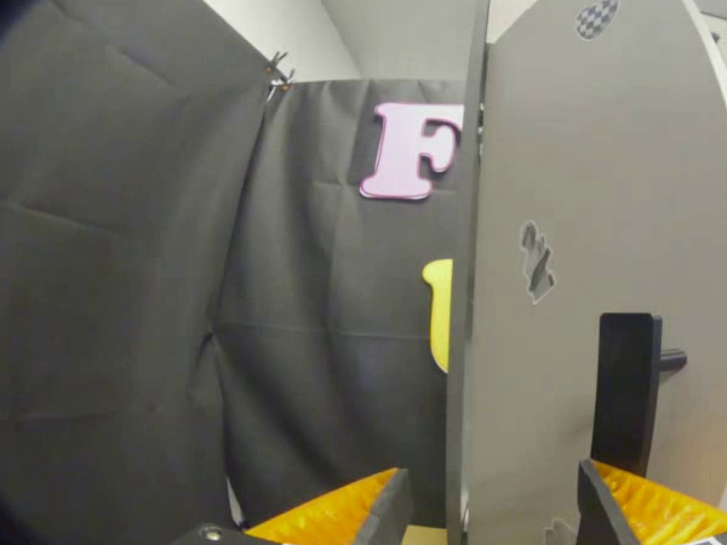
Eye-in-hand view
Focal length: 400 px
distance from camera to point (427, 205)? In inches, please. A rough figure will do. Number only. 36
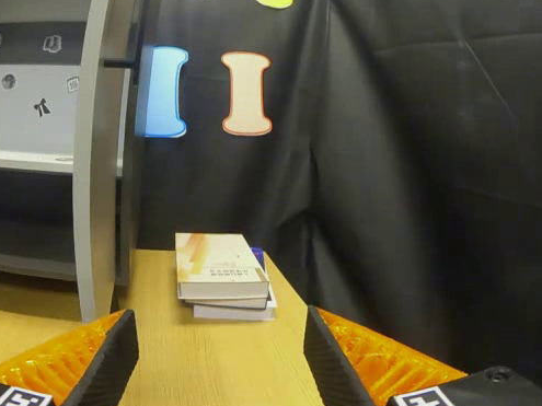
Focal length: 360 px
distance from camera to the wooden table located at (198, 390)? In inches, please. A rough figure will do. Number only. 19
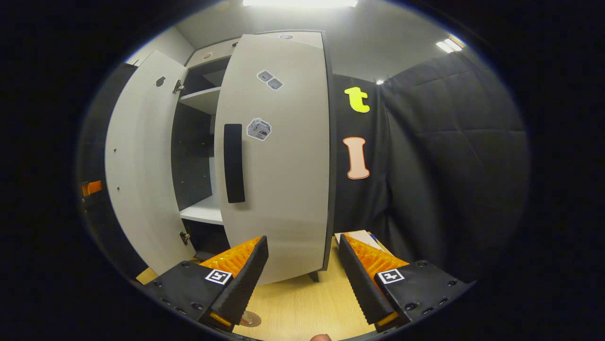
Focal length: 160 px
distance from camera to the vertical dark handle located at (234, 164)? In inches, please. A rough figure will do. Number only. 11
